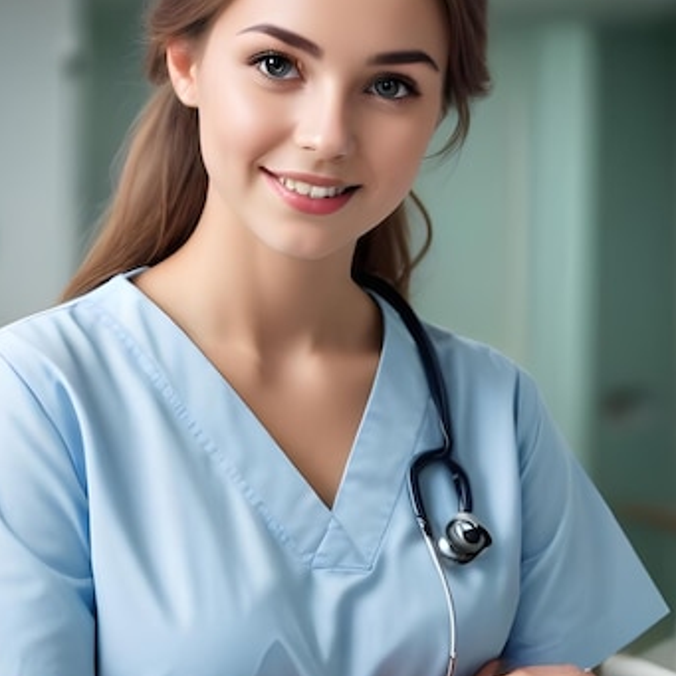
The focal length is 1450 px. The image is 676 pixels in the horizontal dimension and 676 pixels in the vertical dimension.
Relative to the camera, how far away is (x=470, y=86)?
1.03 m

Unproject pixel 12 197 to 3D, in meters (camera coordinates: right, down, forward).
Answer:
(-0.80, -0.35, 3.61)

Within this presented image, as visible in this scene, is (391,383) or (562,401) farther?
(562,401)

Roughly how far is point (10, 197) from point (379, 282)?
2.61 m

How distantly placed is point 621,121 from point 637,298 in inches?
18.5

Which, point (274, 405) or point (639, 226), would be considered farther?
point (639, 226)

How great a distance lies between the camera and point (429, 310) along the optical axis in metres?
3.87

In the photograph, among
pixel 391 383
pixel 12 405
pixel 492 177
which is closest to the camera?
pixel 12 405

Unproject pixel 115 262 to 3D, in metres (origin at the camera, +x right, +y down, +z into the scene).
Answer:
(-0.17, -0.06, 1.11)

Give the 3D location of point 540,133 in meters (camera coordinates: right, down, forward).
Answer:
(0.53, -0.54, 3.84)

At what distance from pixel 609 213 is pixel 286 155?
119 inches

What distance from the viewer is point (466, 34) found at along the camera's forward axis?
3.28 ft

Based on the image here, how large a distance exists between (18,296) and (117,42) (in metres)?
0.68

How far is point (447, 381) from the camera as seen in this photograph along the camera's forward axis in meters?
1.10

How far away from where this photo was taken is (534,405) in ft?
3.59

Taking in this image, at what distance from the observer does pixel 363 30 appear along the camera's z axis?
0.93 metres

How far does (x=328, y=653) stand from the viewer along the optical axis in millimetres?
909

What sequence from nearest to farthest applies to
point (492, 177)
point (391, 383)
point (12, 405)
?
point (12, 405) < point (391, 383) < point (492, 177)

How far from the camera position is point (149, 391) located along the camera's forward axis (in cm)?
97

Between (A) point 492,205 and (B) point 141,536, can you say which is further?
(A) point 492,205

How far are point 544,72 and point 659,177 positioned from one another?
416mm

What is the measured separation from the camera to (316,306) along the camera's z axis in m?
1.06

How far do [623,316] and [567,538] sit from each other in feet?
9.47
